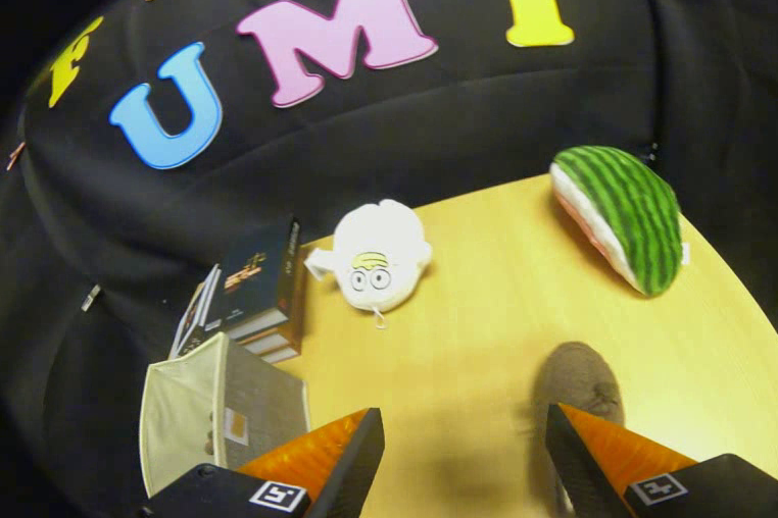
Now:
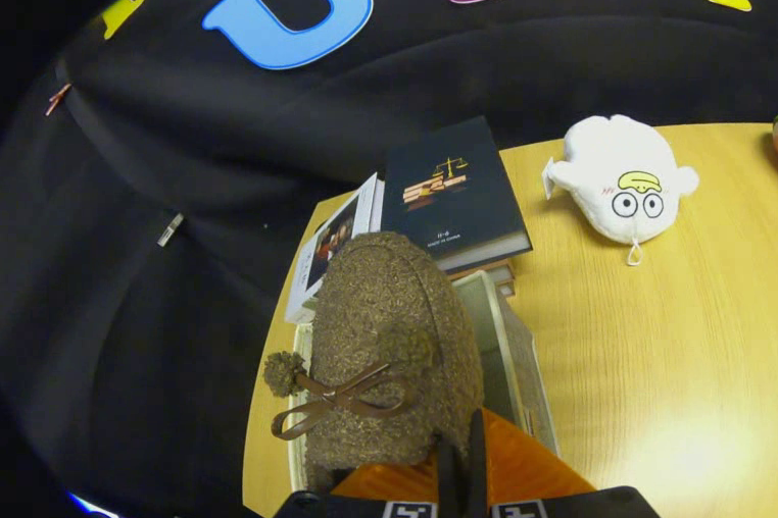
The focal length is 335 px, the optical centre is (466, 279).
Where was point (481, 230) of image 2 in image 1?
[255, 308]
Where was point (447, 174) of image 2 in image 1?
[252, 266]
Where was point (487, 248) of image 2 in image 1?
[258, 321]
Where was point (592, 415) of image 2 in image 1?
hidden
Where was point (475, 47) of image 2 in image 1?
[295, 149]
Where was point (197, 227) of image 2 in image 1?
[110, 298]
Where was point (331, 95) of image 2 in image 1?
[199, 194]
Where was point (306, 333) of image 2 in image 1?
[155, 373]
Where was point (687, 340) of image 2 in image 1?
[415, 385]
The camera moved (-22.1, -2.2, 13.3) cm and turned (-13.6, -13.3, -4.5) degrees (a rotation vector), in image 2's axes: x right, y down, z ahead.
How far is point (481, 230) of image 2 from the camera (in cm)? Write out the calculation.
In image 1: (255, 308)
Lens distortion: too large to triangulate
Depth by eye ≈ 34.1 cm
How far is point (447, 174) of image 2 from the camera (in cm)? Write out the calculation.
In image 1: (252, 266)
Lens distortion: too large to triangulate
Depth by eye ≈ 42.0 cm
